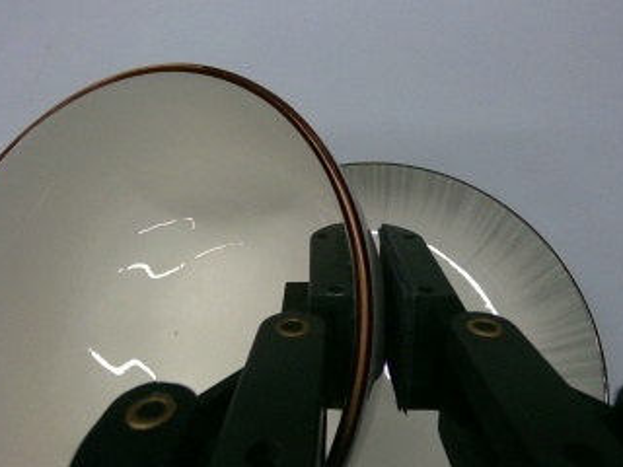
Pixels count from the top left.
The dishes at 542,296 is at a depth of 17 cm.
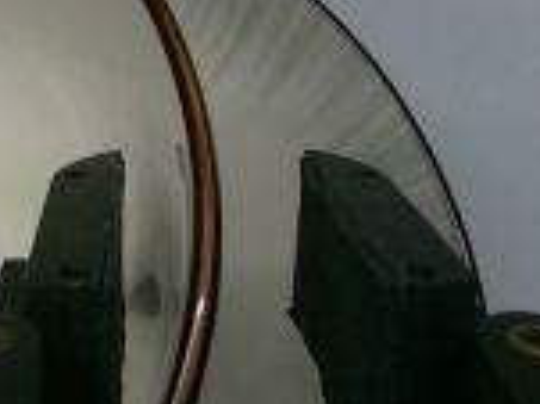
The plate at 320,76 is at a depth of 13 cm.
